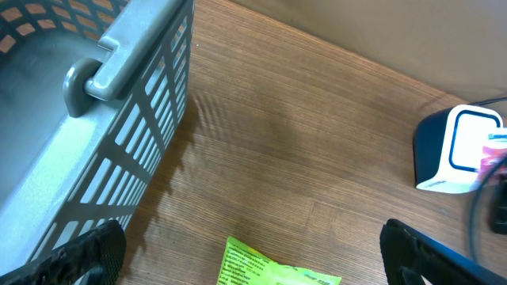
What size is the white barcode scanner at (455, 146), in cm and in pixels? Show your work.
Actual size ≈ 13.7 cm
Edge pixels: (449, 192), (461, 104)
Size in the image = √((461 - 449)² + (192 - 104)²) = 89 px
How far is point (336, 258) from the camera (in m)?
0.360
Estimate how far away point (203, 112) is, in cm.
39.0
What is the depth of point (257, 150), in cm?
38.6
